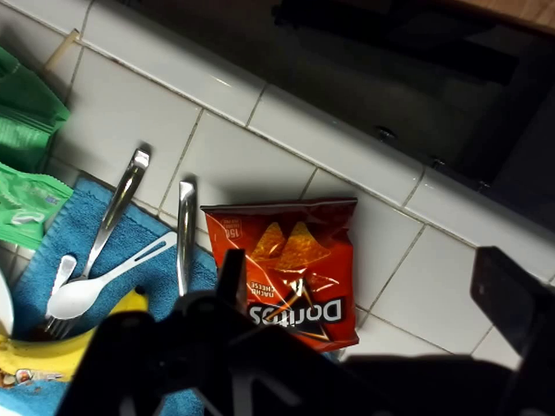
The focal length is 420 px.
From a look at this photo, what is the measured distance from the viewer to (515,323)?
0.428 feet

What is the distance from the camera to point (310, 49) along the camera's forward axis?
114.6 cm

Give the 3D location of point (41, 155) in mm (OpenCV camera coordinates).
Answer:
(-205, -46, 373)

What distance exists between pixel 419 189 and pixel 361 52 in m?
0.87

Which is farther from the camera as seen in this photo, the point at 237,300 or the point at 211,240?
the point at 211,240

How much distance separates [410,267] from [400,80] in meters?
0.88

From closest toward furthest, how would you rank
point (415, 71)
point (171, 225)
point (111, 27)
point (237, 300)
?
1. point (237, 300)
2. point (111, 27)
3. point (171, 225)
4. point (415, 71)

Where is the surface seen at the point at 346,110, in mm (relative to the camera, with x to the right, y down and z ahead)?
(192, -272, 1179)

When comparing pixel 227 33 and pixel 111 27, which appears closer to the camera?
pixel 111 27

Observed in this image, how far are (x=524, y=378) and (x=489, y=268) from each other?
73 millimetres

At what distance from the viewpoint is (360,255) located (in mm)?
390

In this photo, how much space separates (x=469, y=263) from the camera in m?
0.38

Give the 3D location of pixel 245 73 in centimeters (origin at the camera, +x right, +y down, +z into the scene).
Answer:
(-2.7, -11.5, 36.1)

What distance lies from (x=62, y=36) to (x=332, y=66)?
89.2 cm

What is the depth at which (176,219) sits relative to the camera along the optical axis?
1.301 ft

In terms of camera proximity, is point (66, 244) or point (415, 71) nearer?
point (66, 244)

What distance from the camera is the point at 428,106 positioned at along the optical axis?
3.794 feet

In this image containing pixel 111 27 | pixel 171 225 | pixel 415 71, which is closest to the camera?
pixel 111 27

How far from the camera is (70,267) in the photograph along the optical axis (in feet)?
1.35

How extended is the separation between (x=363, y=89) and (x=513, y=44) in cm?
38.7

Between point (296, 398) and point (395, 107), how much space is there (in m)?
1.18

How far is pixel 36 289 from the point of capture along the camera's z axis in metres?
0.43

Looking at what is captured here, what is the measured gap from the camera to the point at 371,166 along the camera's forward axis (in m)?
0.37
